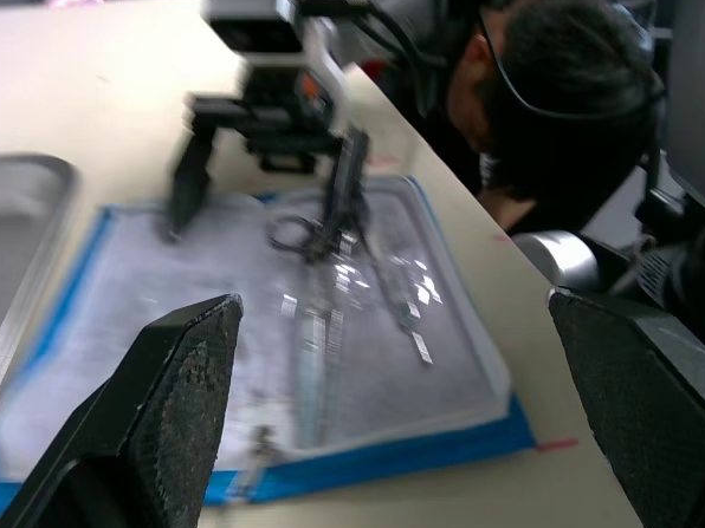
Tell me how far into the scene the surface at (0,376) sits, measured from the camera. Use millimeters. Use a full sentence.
From the lens, the surface at (0,376) is about 177 mm away.
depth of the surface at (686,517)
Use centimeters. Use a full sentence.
The surface at (686,517) has a depth from the camera of 6.1 cm.
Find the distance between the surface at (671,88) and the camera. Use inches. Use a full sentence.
The estimated depth of the surface at (671,88) from the camera is 8.9 in.
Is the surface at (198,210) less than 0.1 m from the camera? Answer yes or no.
No
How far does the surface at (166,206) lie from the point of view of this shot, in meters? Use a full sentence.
From the viewpoint of this photo, the surface at (166,206) is 0.251 m away.
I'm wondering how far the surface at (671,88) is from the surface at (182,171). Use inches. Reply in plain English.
Straight-line distance, the surface at (182,171) to the surface at (671,88): 9.9 in.
